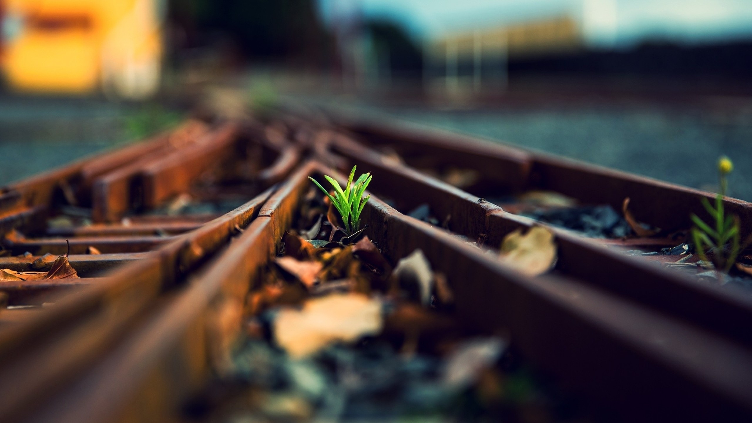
- Give me the depth of the fallen leaf at (326, 323). Give it in cm. Tell me briefly.
- Depth: 49.7 cm.
- Tell me how far it is between the fallen leaf at (326, 323) and the green sprout at (720, 229). Give it in cm. Tell me briefly.
- Around 35.0 cm.
- Point (501, 314) or the green sprout at (720, 229), farther from camera? Answer in a sentence.
- That's the green sprout at (720, 229).
